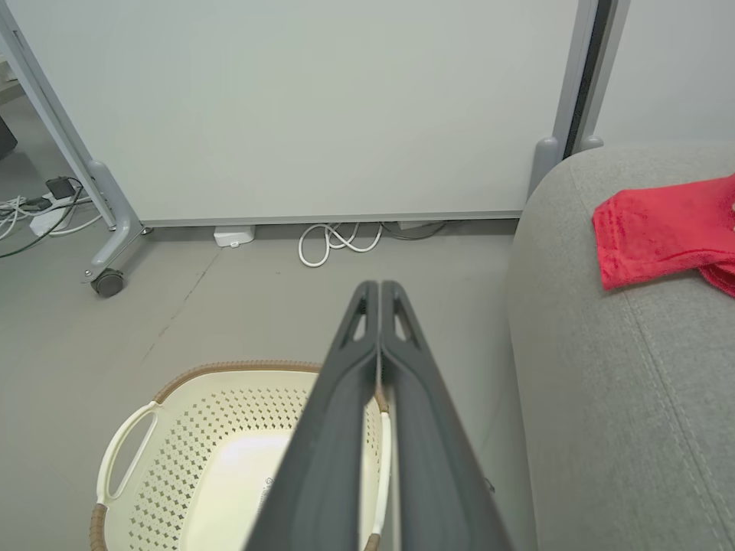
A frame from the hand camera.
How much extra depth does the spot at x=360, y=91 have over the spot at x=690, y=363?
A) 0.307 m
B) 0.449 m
B
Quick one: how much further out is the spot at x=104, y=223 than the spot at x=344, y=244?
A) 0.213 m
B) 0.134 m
A
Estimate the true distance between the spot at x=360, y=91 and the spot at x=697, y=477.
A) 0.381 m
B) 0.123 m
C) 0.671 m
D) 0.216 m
C
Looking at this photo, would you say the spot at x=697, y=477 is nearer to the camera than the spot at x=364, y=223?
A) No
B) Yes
B
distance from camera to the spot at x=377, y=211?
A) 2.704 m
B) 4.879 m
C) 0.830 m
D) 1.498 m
C
